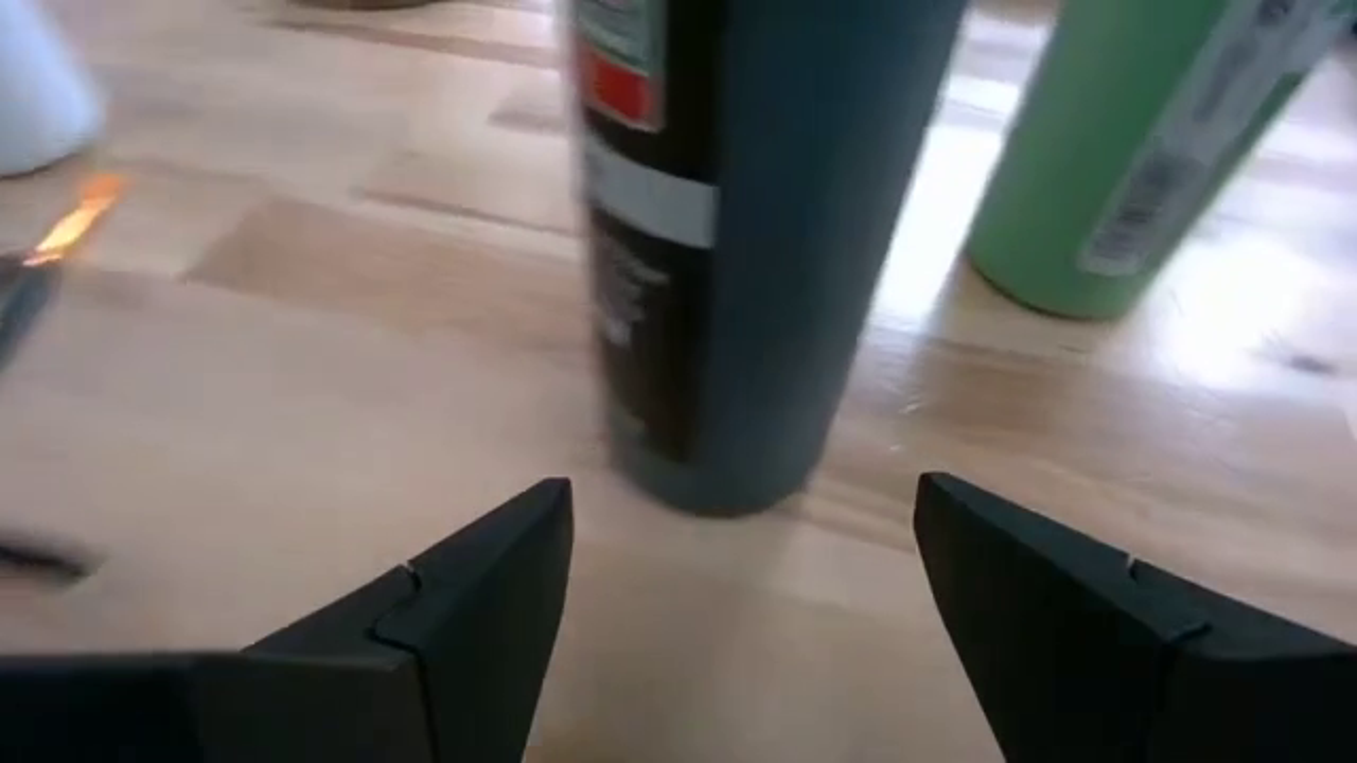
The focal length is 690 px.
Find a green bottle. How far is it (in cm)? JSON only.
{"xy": [1167, 81], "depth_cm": 13.2}
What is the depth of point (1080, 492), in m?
0.151
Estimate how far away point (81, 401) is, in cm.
16.0
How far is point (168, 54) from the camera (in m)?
0.270
